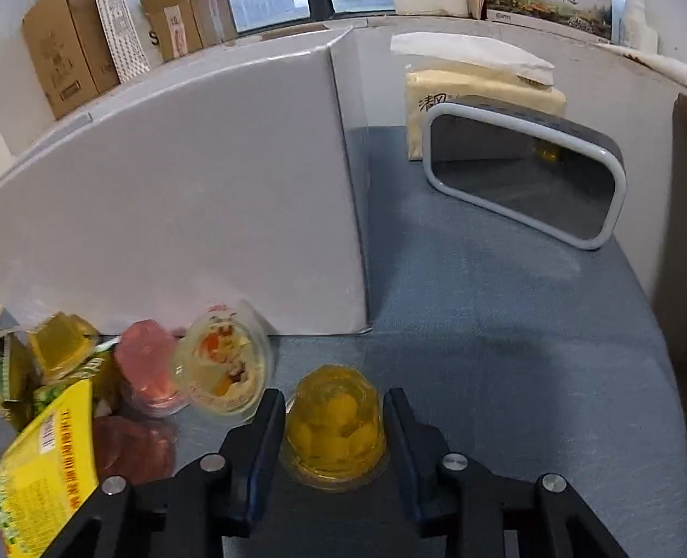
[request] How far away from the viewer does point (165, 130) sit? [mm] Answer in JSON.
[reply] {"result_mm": 85}
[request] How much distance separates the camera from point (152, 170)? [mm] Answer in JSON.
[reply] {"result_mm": 95}
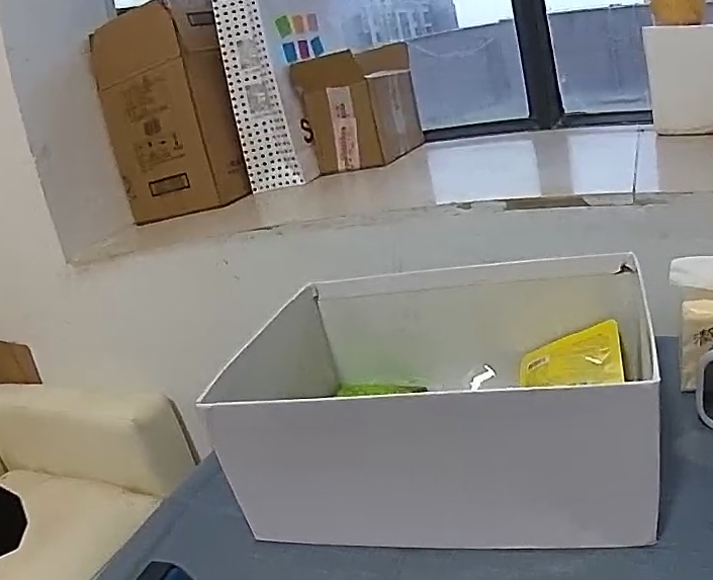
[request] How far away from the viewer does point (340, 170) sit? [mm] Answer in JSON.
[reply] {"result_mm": 1092}
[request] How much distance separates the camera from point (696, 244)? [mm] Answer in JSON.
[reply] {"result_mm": 579}
